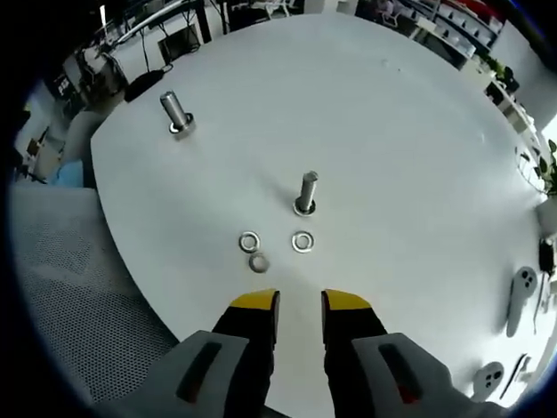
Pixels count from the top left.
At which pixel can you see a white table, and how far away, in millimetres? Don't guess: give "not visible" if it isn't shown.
421,127, 206 millimetres
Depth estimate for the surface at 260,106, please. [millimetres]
Somewhere near 222 millimetres.
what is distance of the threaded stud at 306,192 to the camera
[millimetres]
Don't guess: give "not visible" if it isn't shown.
134 millimetres, roughly.
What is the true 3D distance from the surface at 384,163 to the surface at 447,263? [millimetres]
141 millimetres
